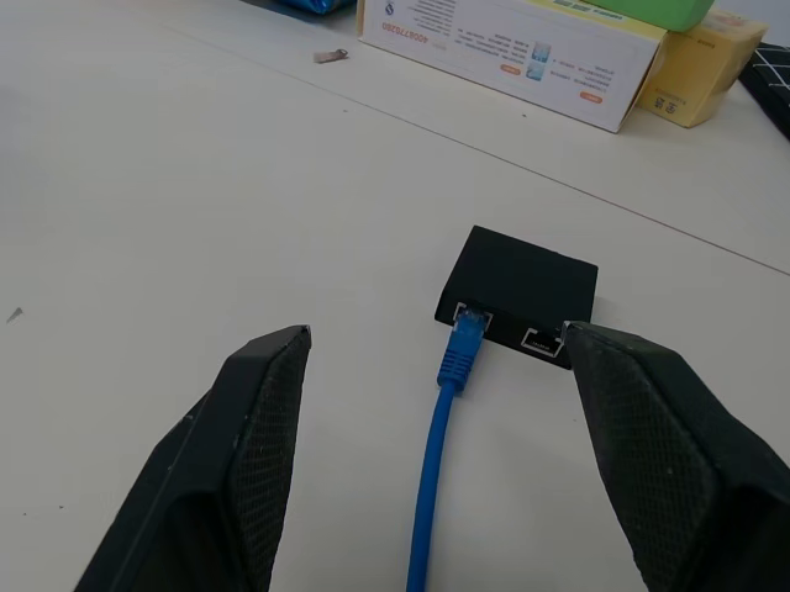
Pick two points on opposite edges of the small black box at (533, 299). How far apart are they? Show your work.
Actual size: about 5.3 cm
Endpoints: (453, 269), (589, 320)
Size in pixels = sqrt((589 - 453)^2 + (320 - 269)^2) = 145 px
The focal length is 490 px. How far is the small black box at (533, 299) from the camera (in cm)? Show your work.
Depth = focal length * actual size / size in pixels = 490 * 5.3 / 145 = 17.9 cm
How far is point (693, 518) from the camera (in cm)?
6.1
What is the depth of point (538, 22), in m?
0.319
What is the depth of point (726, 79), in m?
0.351
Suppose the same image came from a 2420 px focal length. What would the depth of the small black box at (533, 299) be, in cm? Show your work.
Depth = focal length * actual size / size in pixels = 2420 * 5.3 / 145 = 88.5 cm
